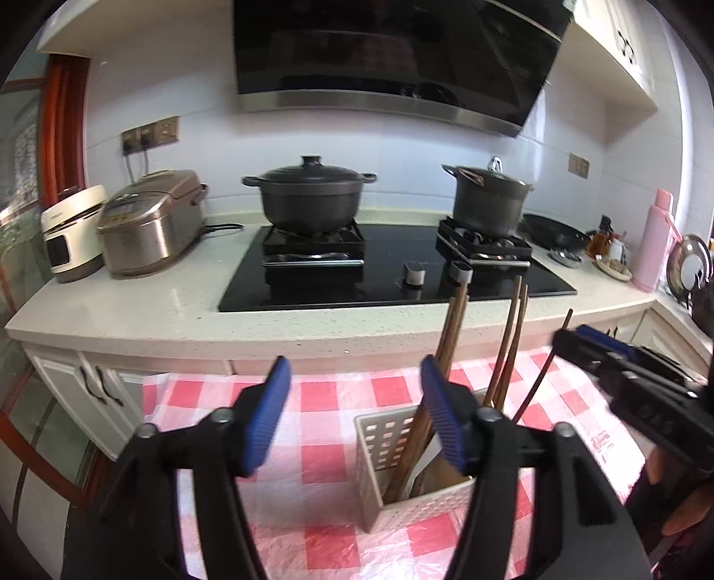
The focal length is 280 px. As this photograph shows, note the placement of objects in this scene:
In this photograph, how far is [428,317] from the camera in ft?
1.41

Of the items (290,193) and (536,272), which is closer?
(290,193)

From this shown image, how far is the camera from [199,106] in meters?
0.62

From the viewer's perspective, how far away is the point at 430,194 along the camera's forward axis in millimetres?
905

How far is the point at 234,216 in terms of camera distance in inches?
32.63

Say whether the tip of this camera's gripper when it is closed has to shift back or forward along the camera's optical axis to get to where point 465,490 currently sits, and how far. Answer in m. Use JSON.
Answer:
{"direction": "forward", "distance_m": 0.041}

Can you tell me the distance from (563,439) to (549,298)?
57.7cm

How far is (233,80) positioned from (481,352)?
1.00m

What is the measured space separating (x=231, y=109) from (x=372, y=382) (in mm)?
865

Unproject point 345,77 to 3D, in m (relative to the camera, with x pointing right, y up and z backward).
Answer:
(-0.028, 0.570, -0.563)

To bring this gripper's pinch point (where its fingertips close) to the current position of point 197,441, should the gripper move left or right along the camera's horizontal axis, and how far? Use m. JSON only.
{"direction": "left", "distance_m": 0.048}

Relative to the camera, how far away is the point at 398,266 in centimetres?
58.5

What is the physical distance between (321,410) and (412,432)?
20.0 cm

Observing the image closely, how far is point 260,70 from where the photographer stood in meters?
0.51

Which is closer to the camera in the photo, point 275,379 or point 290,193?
point 275,379

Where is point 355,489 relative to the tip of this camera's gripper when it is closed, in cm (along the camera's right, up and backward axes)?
(-0.1, -20.0, -14.0)

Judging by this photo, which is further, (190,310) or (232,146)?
(232,146)

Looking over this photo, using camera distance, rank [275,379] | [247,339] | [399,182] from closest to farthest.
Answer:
1. [275,379]
2. [247,339]
3. [399,182]

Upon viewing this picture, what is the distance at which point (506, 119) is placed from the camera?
0.67 meters

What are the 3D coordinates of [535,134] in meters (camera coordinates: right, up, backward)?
(0.733, 0.650, -0.808)

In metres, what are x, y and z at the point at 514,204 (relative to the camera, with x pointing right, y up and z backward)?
(0.388, 0.219, -0.573)

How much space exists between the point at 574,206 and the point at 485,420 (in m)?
1.46

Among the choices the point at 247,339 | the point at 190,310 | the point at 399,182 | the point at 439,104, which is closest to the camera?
the point at 247,339

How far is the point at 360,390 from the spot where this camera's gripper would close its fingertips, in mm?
307

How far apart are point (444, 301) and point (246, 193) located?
0.71 metres

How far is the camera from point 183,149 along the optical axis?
68.7 centimetres

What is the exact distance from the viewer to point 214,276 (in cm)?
51.8
